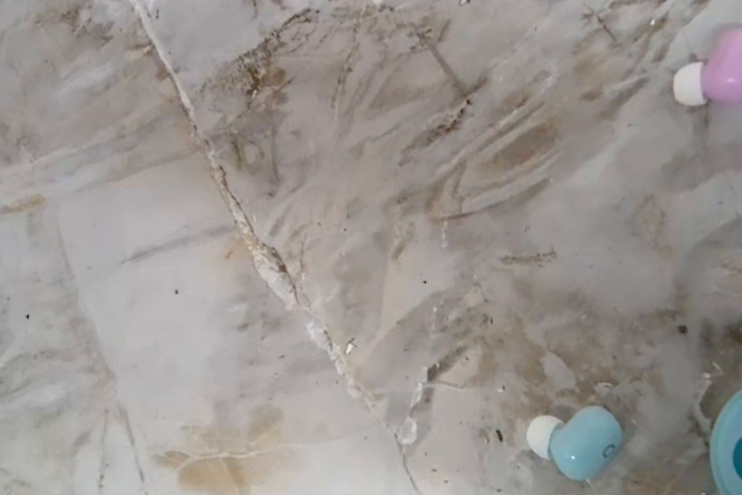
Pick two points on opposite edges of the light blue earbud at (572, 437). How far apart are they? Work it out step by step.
Physical size ≈ 2.0 cm
Edge pixels: (553, 464), (596, 406)
Apparent size = √((596 − 553)² + (464 − 406)²) = 72 px
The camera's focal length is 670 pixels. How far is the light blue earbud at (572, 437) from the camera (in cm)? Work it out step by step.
Distance = focal length × physical size ÷ apparent size = 670 × 2.0 ÷ 72 = 18.6 cm
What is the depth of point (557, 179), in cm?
22.3
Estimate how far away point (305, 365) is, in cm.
24.4
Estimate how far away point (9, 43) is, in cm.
33.5
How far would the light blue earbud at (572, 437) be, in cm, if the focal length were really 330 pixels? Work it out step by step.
Distance = focal length × physical size ÷ apparent size = 330 × 2.0 ÷ 72 = 9.2 cm
